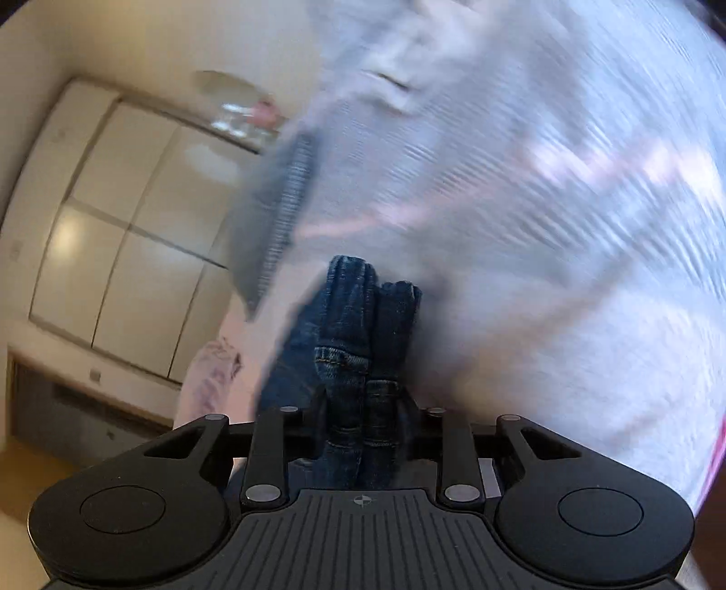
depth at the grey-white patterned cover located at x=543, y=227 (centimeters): 12
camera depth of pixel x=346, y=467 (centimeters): 13
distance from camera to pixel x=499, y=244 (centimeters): 15
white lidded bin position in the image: not found
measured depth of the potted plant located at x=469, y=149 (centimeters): no potted plant in view
